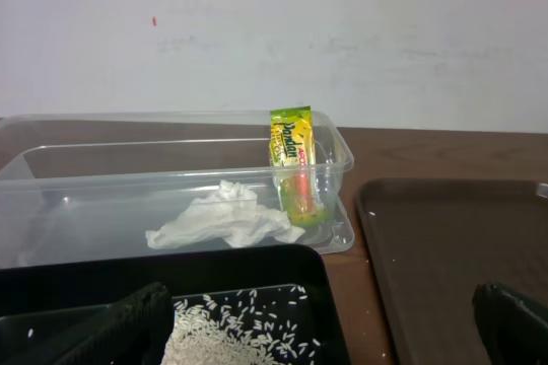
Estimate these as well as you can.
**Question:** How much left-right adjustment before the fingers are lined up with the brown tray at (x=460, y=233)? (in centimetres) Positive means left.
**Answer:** -15.6

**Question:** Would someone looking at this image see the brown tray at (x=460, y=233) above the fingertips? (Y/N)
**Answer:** Y.

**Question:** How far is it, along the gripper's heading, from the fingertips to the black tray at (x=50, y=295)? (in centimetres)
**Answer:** 11.9

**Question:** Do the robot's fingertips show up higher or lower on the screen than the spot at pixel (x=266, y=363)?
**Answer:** Higher.

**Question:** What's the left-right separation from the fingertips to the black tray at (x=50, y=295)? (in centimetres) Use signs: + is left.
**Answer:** 21.2

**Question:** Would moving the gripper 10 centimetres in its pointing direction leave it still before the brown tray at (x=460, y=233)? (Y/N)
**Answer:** Y.

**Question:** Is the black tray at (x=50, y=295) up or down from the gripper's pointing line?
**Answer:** down

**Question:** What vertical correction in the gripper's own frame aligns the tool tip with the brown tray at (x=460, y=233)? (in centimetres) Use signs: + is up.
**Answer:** -14.3

